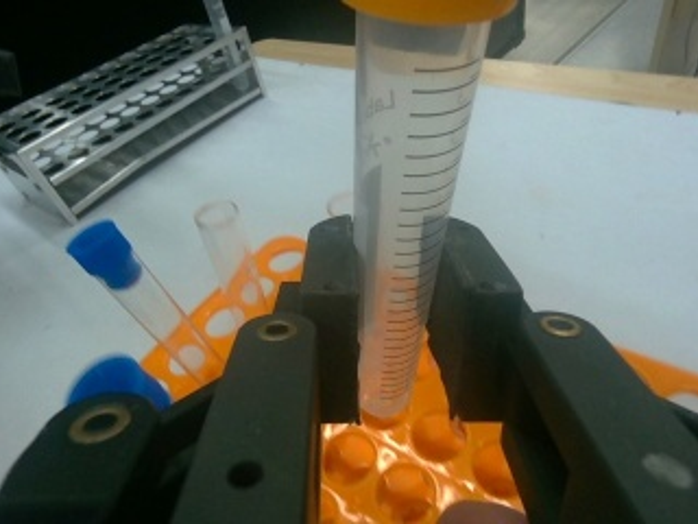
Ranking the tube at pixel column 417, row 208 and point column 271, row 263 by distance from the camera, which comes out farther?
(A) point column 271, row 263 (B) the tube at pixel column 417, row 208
(A) point column 271, row 263
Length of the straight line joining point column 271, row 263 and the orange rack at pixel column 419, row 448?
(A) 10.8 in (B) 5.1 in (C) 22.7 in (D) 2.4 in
(B) 5.1 in
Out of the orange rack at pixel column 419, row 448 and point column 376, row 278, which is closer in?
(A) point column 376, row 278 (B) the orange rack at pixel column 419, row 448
(A) point column 376, row 278
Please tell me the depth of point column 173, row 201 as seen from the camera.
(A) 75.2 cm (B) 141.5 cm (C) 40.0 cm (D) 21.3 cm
(C) 40.0 cm
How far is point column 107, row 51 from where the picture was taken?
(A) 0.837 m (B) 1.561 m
(A) 0.837 m
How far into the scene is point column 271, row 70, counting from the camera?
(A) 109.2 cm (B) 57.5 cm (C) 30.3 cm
(B) 57.5 cm
